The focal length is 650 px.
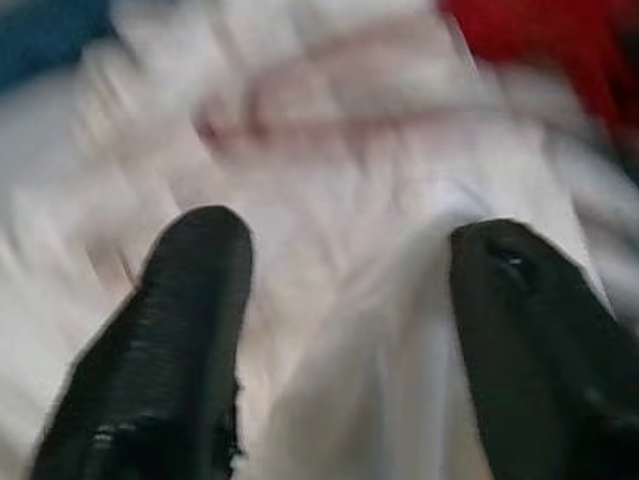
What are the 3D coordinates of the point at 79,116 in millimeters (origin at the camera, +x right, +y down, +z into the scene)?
(-182, -94, 468)

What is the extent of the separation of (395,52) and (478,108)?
5.4 centimetres

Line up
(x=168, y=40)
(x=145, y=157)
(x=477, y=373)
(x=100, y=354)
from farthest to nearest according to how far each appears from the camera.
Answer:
(x=168, y=40)
(x=145, y=157)
(x=477, y=373)
(x=100, y=354)

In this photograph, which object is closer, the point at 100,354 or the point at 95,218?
the point at 100,354

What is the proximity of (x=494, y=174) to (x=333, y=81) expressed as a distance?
10.0cm

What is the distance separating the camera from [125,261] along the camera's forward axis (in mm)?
284

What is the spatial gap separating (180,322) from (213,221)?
2.7 cm

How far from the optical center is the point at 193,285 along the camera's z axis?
75mm

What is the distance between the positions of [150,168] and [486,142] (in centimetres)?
17.2

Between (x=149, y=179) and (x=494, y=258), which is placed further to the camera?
(x=149, y=179)

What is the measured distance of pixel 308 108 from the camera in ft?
1.116

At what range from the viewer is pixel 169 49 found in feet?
1.299

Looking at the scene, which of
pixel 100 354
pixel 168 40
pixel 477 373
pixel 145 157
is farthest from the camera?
pixel 168 40

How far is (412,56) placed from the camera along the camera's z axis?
13.14 inches

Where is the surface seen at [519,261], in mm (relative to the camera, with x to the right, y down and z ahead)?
(25, 3, 82)

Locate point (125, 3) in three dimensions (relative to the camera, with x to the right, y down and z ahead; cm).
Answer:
(-16.3, -19.7, 51.1)

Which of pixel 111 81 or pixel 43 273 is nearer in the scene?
pixel 43 273

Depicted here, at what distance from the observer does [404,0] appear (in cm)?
38.3

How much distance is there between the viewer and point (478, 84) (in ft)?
1.100

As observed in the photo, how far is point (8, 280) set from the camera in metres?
0.281

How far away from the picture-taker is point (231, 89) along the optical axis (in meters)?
0.358

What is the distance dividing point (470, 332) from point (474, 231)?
0.014m

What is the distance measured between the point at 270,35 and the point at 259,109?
0.058 metres
